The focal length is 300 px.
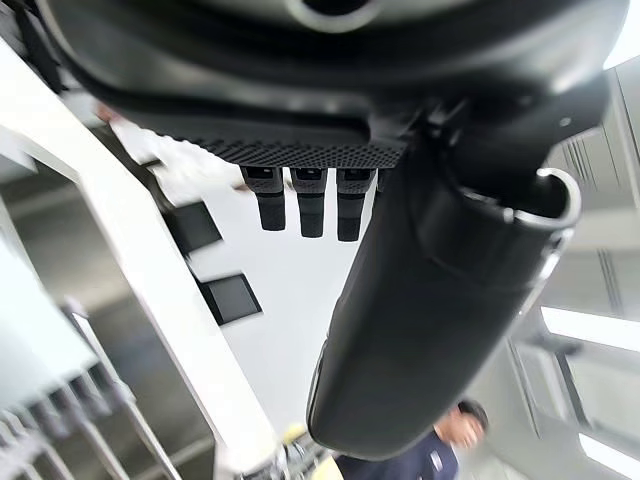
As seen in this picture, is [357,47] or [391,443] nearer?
[357,47]

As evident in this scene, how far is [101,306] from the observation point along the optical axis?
1.111 ft

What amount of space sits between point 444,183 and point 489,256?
0.044 ft

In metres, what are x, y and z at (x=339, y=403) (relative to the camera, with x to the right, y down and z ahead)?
(0.001, 0.036, 0.073)

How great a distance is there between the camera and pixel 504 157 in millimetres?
48

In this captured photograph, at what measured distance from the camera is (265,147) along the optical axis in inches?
2.63

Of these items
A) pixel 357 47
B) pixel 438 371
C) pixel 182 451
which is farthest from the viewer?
pixel 182 451

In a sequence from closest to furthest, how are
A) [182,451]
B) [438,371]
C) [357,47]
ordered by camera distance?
[357,47], [438,371], [182,451]

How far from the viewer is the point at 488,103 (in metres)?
0.044

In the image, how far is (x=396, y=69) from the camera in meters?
0.041

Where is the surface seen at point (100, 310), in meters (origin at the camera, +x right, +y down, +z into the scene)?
(-0.263, 0.063, 0.337)

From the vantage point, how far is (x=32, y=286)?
0.209 metres

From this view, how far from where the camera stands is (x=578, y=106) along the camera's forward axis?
0.147ft

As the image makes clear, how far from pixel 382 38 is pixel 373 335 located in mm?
49

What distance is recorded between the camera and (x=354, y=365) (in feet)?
0.214

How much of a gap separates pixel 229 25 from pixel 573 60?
0.046 meters

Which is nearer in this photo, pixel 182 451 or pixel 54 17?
pixel 54 17

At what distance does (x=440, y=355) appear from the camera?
0.194 ft

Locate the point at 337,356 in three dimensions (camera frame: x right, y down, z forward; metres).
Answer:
(0.001, 0.023, 0.068)

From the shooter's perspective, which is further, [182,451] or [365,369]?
[182,451]
